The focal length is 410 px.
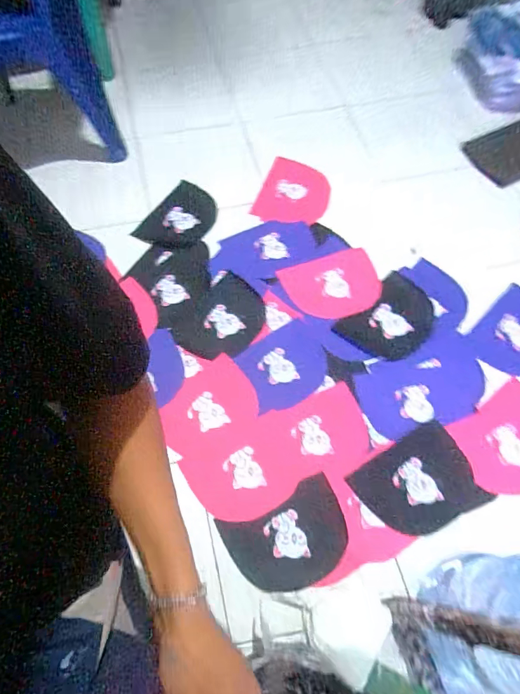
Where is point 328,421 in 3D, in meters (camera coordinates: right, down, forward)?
(0.157, 0.200, 1.127)

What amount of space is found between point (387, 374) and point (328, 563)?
51.6 centimetres

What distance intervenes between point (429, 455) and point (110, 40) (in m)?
1.951

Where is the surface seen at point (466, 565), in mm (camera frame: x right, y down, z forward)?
(387, 435, 897)

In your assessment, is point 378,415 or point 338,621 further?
point 378,415

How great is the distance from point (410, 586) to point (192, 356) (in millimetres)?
738

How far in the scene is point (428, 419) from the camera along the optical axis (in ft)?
3.865

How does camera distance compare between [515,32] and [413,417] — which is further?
[515,32]

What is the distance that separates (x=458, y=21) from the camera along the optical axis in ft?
6.625

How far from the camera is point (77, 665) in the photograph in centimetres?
33.2

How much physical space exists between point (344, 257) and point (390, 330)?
265 mm

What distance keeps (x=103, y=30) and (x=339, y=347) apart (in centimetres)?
164.8

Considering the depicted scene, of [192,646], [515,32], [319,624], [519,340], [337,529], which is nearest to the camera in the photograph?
[192,646]

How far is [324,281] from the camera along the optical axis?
1.326m

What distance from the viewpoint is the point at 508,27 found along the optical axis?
183.3cm

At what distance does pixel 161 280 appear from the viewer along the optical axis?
1.233m

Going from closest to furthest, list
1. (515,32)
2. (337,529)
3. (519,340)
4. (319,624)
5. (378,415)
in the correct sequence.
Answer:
(319,624), (337,529), (378,415), (519,340), (515,32)

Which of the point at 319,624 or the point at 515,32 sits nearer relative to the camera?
the point at 319,624

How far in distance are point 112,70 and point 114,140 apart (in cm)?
58.9

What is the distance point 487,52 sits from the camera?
6.221 feet

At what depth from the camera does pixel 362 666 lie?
34.24 inches

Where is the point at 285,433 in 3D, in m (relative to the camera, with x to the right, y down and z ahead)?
(0.046, 0.229, 1.096)

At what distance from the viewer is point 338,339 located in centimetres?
124.6
